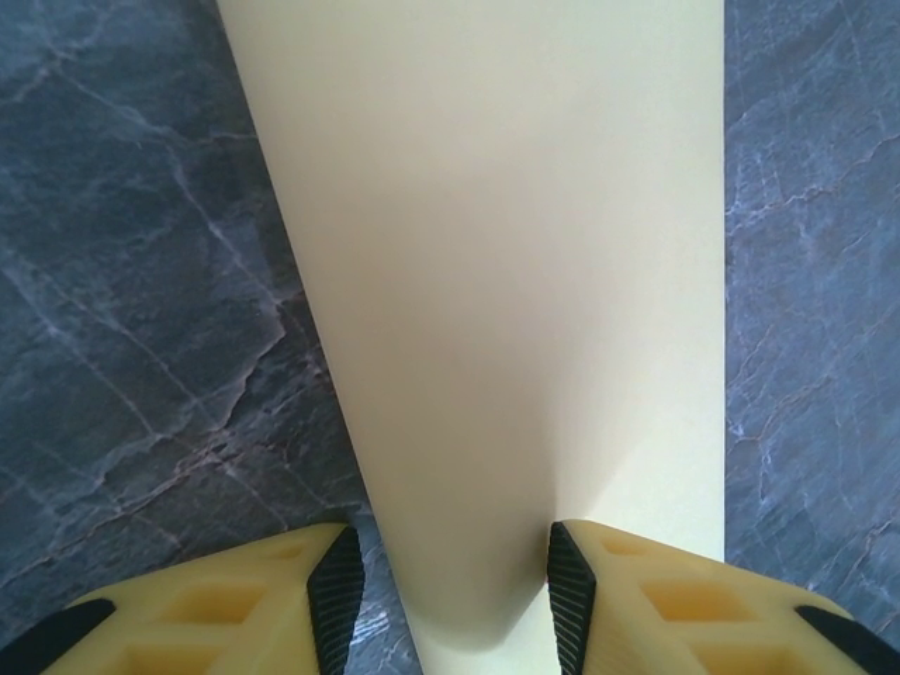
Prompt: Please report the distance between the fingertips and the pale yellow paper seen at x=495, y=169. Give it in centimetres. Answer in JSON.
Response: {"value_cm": 6.1}

